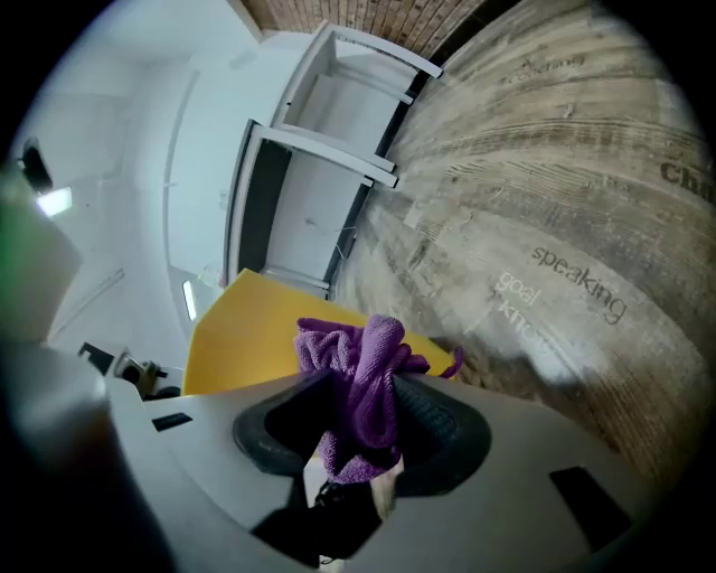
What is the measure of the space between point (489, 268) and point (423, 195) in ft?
1.134

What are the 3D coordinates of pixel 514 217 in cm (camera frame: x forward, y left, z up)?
(17.9, -21.2, 9.8)

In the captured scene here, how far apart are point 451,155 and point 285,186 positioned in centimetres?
136.1

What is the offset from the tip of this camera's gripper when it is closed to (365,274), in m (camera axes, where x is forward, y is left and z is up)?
(0.640, -0.018, 0.109)

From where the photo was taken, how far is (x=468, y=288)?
23.5 centimetres

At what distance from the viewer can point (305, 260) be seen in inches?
65.51

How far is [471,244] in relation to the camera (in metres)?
0.249

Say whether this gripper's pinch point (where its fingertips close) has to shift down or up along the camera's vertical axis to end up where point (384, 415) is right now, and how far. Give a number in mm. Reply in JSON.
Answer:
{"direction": "down", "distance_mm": 20}

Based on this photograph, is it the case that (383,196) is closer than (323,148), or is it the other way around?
(323,148)

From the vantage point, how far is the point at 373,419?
3.17 inches

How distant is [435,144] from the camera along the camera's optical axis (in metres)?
0.450

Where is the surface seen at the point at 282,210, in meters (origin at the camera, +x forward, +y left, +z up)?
(1.355, 0.721, 0.687)

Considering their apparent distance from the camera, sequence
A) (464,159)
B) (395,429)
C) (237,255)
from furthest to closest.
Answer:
(237,255)
(464,159)
(395,429)

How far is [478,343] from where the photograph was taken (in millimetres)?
192

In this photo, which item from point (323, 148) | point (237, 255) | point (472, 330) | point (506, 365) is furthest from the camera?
point (237, 255)

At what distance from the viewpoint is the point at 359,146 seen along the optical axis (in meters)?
1.156

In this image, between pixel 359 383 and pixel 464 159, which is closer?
pixel 359 383

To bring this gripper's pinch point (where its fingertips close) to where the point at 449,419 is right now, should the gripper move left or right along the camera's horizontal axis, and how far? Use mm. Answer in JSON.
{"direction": "right", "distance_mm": 38}

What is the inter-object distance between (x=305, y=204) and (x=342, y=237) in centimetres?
45.6

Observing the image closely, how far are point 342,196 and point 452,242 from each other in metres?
1.346

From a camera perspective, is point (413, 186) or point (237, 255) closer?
point (413, 186)

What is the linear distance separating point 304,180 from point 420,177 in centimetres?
114.2

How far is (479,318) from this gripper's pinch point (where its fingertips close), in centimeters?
19.2

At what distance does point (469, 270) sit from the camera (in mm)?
241

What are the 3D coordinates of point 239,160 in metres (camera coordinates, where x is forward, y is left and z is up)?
(0.556, 0.557, 0.575)

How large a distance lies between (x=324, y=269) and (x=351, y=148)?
3.886 ft

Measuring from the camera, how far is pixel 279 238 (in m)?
1.492
